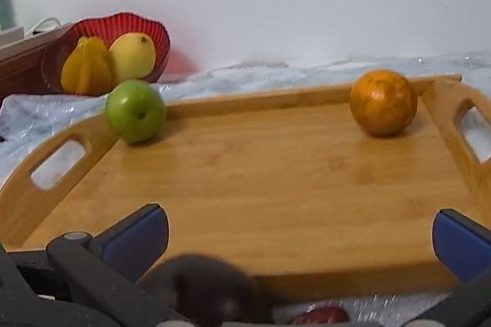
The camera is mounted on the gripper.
> Is the orange located at (381, 101) more than 2.2 centimetres wide, edge to edge? (Y/N)
Y
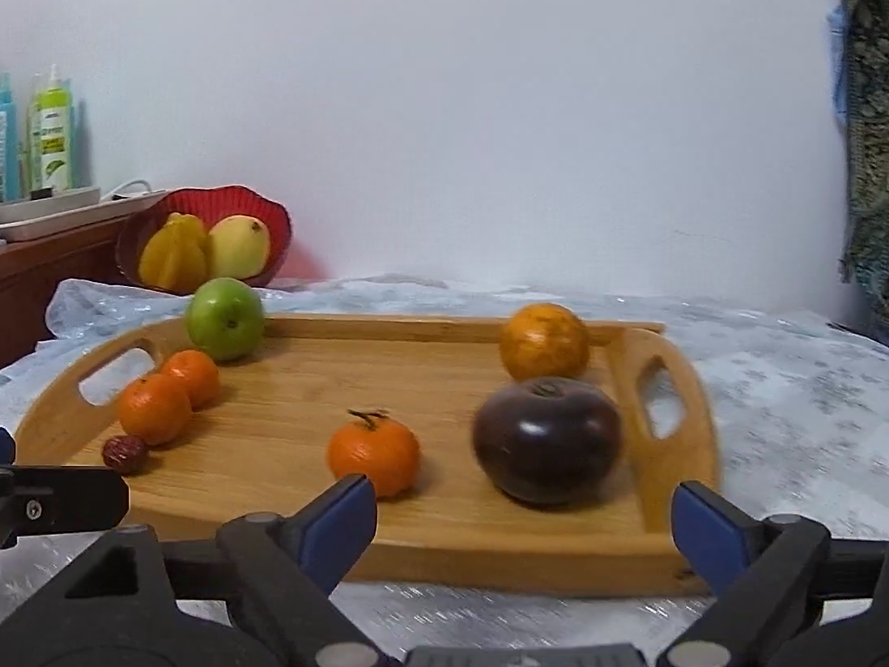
> Is the dark purple fruit located at (548, 438) more than 20 centimetres wide, edge to edge? (Y/N)
N
